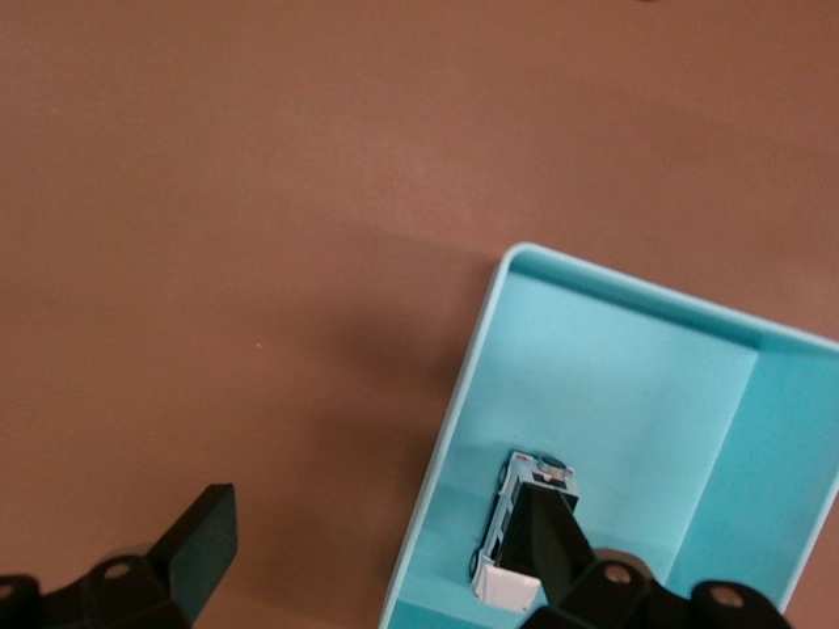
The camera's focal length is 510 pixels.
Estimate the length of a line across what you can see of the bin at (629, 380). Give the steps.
Actual size ≈ 23.9 cm
Opposite edges: (441, 431), (810, 551)
Apparent size = sqrt((810 - 441)^2 + (551 - 431)^2) = 388 px
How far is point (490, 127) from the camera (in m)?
0.39
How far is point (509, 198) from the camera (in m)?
0.39
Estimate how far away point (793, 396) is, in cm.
35.2
